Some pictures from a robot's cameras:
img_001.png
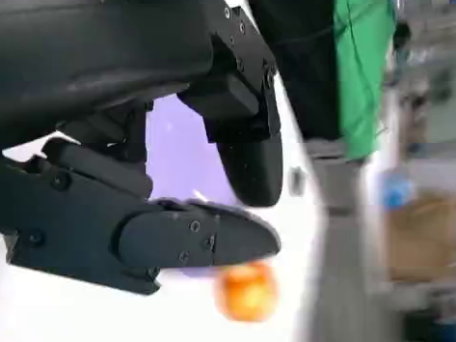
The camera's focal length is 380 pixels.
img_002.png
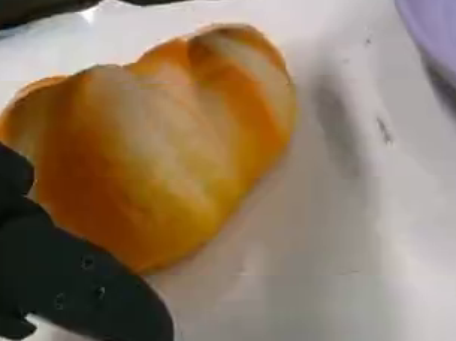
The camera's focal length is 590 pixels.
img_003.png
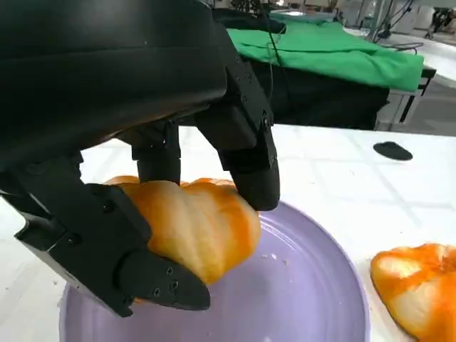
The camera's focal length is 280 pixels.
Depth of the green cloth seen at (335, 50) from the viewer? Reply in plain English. The green cloth seen at (335, 50) sits about 633 mm away.
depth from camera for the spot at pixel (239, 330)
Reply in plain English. Maybe 183 mm.
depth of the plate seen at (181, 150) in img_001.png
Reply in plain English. Around 392 mm.
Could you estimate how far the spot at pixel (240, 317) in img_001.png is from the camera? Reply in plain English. It's 438 mm away.
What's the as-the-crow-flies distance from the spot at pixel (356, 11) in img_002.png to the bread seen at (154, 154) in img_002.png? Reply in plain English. That's roughly 122 mm.
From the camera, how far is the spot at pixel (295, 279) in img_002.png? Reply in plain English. 156 mm from the camera.
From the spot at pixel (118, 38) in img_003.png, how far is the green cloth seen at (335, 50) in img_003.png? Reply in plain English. roughly 676 mm
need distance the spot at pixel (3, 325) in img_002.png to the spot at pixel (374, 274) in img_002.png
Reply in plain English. I get 92 mm.
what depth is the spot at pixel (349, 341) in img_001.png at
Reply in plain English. 3628 mm, roughly.
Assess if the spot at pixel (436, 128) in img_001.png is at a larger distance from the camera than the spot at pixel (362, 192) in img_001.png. yes
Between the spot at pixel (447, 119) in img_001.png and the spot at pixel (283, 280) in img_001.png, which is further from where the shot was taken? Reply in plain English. The spot at pixel (447, 119) in img_001.png is the farther one.
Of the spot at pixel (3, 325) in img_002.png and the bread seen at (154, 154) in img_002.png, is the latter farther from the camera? yes
